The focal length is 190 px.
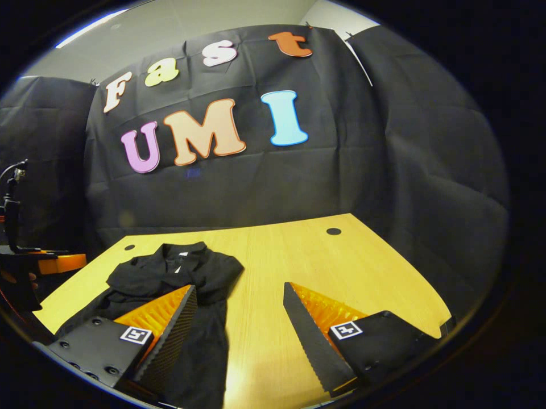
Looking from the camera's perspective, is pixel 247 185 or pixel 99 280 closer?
pixel 99 280

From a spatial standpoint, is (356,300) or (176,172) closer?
(356,300)

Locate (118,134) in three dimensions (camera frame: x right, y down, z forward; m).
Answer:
(-0.886, -0.530, 0.772)

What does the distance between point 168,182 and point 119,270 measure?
602mm

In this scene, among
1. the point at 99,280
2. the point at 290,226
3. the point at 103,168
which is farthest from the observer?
the point at 103,168

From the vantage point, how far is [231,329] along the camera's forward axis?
0.861ft

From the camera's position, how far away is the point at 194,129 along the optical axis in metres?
0.79

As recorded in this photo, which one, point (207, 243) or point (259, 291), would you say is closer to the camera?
point (259, 291)

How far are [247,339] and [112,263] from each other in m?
0.61

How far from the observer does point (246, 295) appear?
365 mm

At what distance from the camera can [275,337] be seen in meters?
0.24

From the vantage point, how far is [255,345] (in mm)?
226

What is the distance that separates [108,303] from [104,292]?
0.05m

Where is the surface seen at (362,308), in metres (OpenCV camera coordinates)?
(0.191, 0.219, 0.286)

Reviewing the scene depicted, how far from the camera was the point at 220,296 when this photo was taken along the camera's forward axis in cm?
34.5

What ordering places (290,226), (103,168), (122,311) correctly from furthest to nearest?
(103,168)
(290,226)
(122,311)

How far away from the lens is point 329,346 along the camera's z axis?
6.0 centimetres

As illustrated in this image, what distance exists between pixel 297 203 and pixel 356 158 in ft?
1.24

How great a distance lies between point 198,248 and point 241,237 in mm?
165

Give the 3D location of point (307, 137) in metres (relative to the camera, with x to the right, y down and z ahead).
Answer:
(0.169, -0.340, 0.791)

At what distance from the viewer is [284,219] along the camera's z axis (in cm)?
88.7

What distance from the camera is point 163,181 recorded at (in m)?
0.86

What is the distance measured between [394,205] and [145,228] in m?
1.42
